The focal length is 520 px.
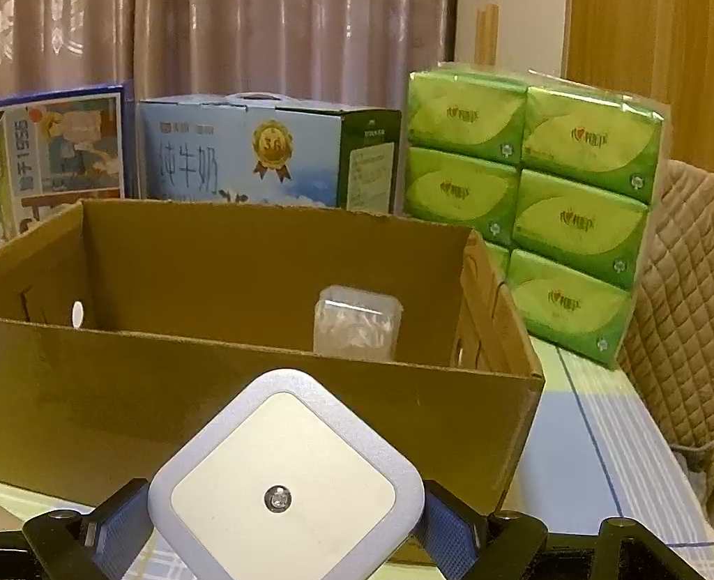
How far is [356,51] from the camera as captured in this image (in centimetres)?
128.7

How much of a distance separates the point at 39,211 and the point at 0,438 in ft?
0.988

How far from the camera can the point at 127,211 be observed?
40.0 cm

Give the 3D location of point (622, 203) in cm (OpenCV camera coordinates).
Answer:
(23.7, -8.3, 41.9)

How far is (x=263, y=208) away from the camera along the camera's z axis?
0.395 m

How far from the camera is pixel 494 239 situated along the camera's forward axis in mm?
514

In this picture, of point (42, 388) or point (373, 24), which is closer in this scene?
point (42, 388)

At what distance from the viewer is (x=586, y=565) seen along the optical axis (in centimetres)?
7.9

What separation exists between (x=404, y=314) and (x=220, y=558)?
32.7cm

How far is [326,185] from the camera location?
45.5cm

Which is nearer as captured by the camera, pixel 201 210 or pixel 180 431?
pixel 180 431

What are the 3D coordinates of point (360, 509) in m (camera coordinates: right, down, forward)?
(0.002, 0.050, 0.114)

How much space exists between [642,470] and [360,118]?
374mm

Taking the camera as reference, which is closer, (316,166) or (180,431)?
(180,431)

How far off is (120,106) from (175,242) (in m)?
0.165

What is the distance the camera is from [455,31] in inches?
49.78

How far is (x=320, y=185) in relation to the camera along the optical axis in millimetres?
458

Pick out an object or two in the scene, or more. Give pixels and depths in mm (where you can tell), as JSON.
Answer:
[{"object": "open cardboard box", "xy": [210, 406]}, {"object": "clear plastic case", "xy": [359, 321]}, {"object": "white square night light", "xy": [286, 502], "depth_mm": 116}]
